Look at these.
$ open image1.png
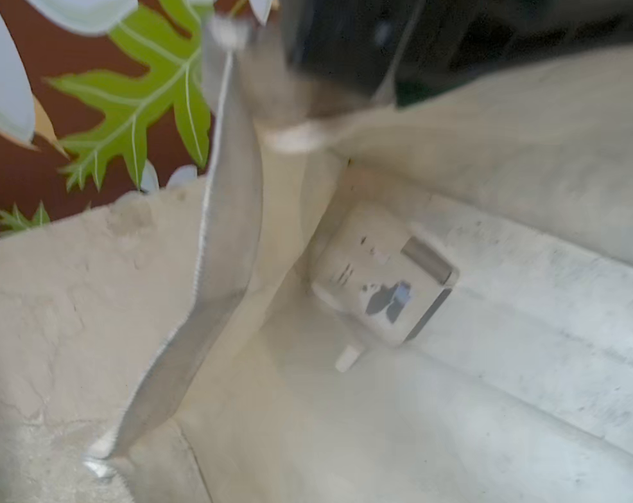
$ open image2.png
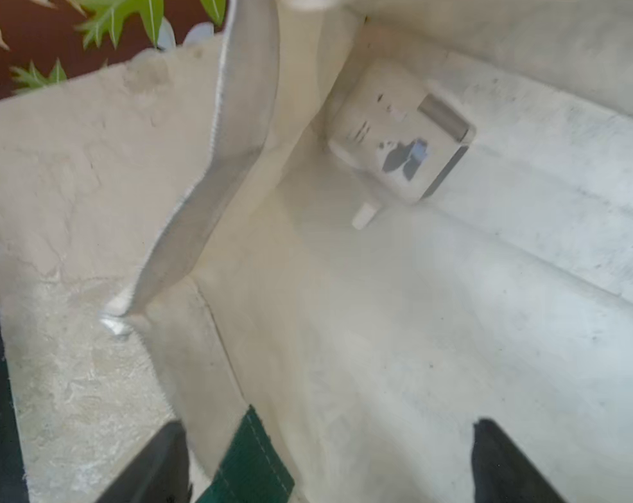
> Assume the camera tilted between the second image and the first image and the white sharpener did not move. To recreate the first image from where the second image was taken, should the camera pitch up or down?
up
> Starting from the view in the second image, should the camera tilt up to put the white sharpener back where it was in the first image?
yes
